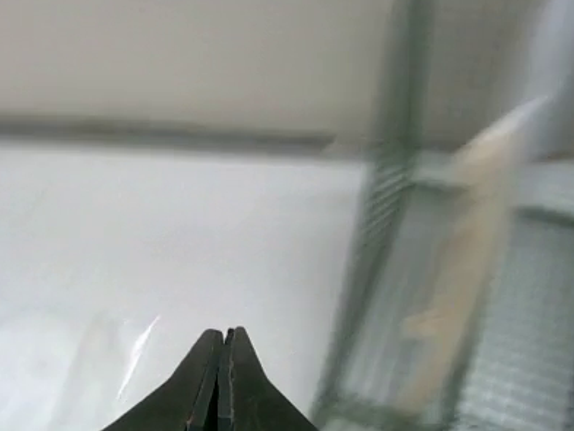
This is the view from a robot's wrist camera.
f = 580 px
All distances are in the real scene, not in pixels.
Operator: What's the distance between point column 202, row 123 and point column 571, row 430? A rough figure will do.
Robot: 0.47 m
Operator: What's the distance between point column 86, row 32 and point column 513, row 298? A rough figure will do.
Robot: 0.48 m
Operator: What's the distance between point column 197, row 291 and point column 289, row 92? A rough figure will do.
Robot: 0.22 m
Operator: Who is nearer to the camera, point column 202, row 123 or point column 513, row 298?
Robot: point column 513, row 298
Operator: What's the range from the camera to point column 86, row 32? A rough figure will do.
Robot: 0.59 m
Operator: Has point column 289, row 92 got more than 0.3 m of space between it and the camera? Answer yes or no.
Robot: yes
Operator: At what distance from the camera does point column 197, row 291 appear? A rough figure will do.
Robot: 0.54 m
Operator: Let me know whether point column 571, row 430 is farther from the camera than 0.96 m. Answer yes or no.
Robot: no
